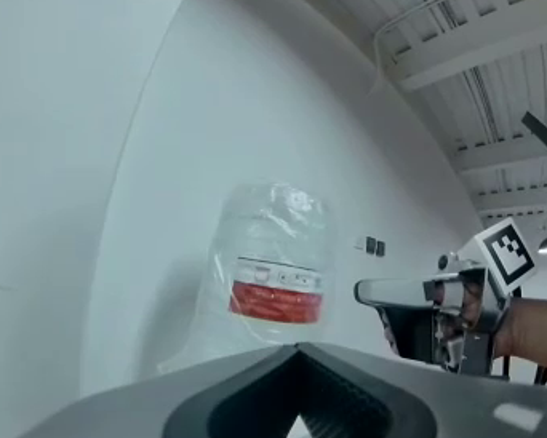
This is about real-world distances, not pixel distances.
Report the point-to-point distance between the spot at pixel (277, 243) and the spot at pixel (245, 168).
=> 49.1 cm
How far from the camera would you say the spot at pixel (43, 103) is?
=> 29.7 cm
How far apart, point to point, are the spot at pixel (117, 202) and the spot at pixel (339, 207)?
=> 93.8 cm
In this picture, how far from the camera is the spot at pixel (339, 207)?
=> 115.3 cm
If I'm looking through this camera, how far away is the spot at pixel (117, 202)?
=> 56.9 cm
How far into the scene is the spot at pixel (245, 168), counting from the camera?
=> 84.6 cm
distance the spot at pixel (383, 31) and the spot at pixel (122, 24)
=> 182.4 cm
